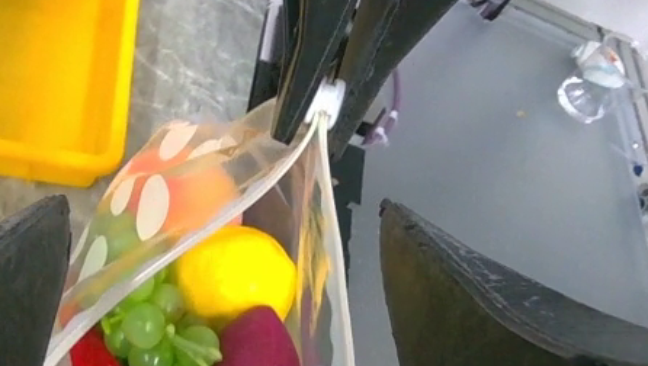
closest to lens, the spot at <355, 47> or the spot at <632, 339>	The spot at <632, 339>.
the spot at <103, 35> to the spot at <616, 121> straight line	684 millimetres.
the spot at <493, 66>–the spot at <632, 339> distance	782 millimetres.
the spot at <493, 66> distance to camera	822 millimetres.
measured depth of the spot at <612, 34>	1015 millimetres.
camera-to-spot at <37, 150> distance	421 millimetres.
